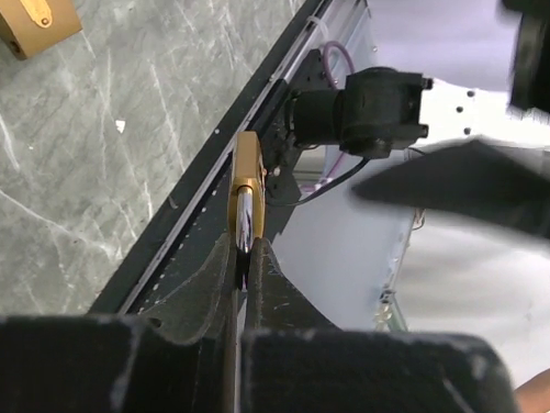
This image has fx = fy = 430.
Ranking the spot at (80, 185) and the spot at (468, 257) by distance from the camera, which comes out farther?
spot at (468, 257)
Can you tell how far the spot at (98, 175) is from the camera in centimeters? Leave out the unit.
30.3
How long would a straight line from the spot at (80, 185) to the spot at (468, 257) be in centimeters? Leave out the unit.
119.1
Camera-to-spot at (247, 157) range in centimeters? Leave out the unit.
15.0
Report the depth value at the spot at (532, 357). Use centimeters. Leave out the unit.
151.5
